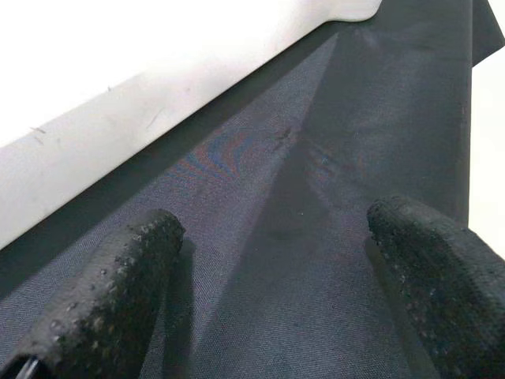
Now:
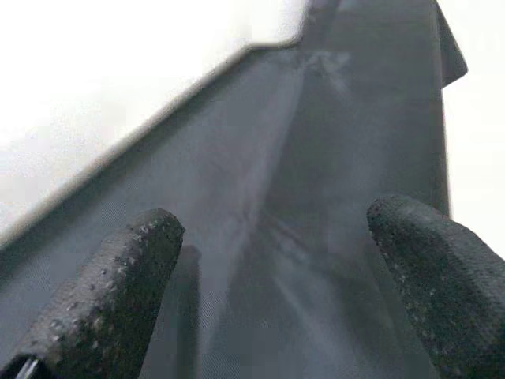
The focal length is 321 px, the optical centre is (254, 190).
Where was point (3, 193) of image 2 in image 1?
[97, 142]
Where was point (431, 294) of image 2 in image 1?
on the gripper
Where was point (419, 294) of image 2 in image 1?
on the gripper
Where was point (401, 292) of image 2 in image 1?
on the gripper
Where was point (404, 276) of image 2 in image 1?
on the gripper
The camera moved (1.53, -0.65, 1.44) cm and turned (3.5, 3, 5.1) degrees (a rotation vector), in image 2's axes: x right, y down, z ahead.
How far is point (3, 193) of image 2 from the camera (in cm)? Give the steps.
In image 1: (97, 142)
Lens distortion: small
Corrected for the turn = (97, 142) rotated by (-3.5, -3, -5.1) degrees = (74, 176)
Disparity in x = 74 - 3 = 71 px
Pixels from centre = 74 - 254 = -180 px
Depth = (focal length * move right - pixels from centre * move ahead) / disparity = (321 * 1.53 - (-180) * 1.44) / 71 = (491.13 - (-259.2)) / 71 = 750.33 / 71 = 10.6 cm
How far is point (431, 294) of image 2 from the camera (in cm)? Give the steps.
In image 1: it moves with the camera, so can't triangulate
Estimated depth: about 7.1 cm
